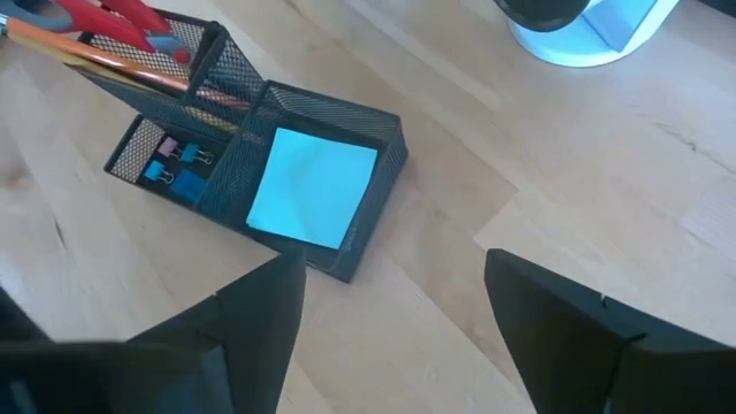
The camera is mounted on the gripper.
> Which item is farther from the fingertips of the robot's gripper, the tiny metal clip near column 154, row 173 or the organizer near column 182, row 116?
The tiny metal clip
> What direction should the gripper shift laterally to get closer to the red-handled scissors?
Left
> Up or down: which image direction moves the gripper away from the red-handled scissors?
Down
